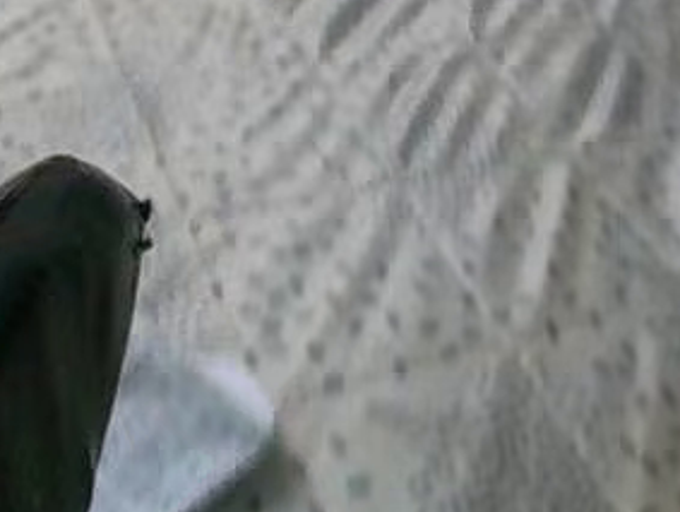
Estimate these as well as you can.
Check the photo: how much farther is the spot at pixel 416,477 than the spot at pixel 61,268, in m?
=> by 0.269 m
Could you estimate how far the paper at 166,448 is from the camera, in m?
=> About 0.322 m from the camera.
How much is the distance from the paper at 166,448 to the spot at pixel 416,424, in m?
=> That's roughly 0.092 m.
Which is nearer to us in this shot, the spot at pixel 73,227 or the spot at pixel 347,260?
=> The spot at pixel 73,227 is in front.
How far is the spot at pixel 544,421 from me, looking through this camera, in m?
=> Somewhere near 0.369 m.
